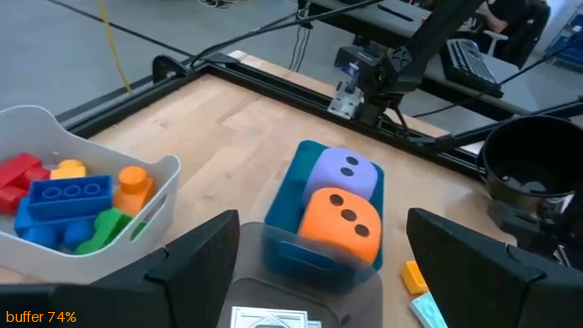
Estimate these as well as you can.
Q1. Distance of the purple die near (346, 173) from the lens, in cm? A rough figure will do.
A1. about 36 centimeters

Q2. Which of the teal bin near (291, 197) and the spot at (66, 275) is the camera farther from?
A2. the teal bin near (291, 197)

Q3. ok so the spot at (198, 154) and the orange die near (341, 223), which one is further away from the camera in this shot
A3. the spot at (198, 154)

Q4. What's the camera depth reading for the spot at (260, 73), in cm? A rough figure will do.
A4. about 68 centimeters

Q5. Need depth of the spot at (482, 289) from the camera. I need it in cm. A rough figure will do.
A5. about 7 centimeters

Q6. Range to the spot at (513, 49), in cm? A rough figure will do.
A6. about 320 centimeters

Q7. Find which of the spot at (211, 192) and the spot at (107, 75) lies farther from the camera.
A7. the spot at (107, 75)

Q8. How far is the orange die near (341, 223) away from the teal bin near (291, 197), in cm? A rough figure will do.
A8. about 8 centimeters

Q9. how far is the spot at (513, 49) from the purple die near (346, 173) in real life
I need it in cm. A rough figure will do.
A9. about 391 centimeters

